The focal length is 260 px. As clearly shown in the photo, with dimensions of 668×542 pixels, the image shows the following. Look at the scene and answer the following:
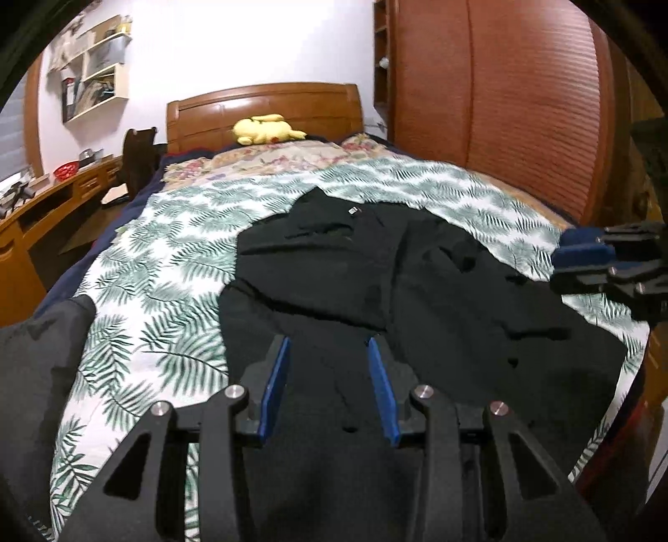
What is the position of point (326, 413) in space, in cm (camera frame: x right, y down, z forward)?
(-0.5, 11.2, 18.9)

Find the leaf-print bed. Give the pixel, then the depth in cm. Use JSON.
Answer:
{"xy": [175, 234], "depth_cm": 53.2}

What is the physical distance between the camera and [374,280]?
1.159ft

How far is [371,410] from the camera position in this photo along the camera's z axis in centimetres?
19.2

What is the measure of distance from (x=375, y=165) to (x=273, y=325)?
3.024 ft

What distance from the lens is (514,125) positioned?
0.712m

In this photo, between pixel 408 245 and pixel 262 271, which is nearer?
pixel 262 271

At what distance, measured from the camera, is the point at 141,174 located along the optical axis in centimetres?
101.9

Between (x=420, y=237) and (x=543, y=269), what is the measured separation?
0.288 meters

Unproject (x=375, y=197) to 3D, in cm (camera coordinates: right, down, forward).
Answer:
(12.2, -22.2, 68.9)

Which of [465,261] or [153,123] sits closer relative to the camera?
[465,261]

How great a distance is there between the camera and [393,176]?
86.2 centimetres

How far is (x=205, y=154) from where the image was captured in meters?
1.368

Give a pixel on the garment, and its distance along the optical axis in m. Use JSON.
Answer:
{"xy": [376, 267], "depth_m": 0.384}

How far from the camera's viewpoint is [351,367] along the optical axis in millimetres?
235

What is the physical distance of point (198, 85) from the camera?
4.297 ft

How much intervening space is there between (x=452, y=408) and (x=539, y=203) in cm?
87.4

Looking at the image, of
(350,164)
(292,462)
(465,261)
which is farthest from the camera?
(350,164)

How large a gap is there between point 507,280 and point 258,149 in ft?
4.988
